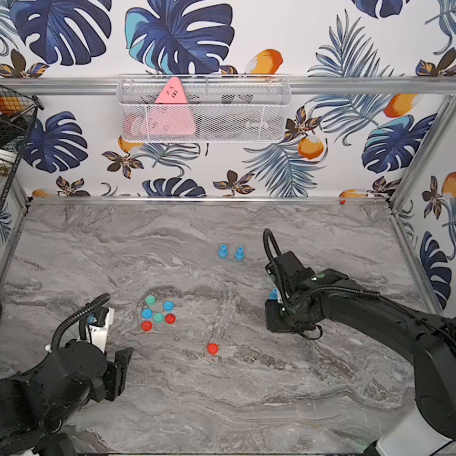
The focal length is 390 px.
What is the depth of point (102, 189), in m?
1.262
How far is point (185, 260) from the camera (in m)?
1.096
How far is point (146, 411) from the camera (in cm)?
84.6
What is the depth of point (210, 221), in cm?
119.5
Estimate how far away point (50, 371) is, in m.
0.481
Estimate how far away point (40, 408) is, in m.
0.484
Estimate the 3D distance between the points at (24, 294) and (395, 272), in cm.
100.1
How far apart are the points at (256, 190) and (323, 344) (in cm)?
53.7
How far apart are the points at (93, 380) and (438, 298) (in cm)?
98.8
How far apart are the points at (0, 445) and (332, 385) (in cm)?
69.5
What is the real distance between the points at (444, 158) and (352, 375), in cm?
66.6
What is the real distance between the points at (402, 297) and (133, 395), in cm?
72.6
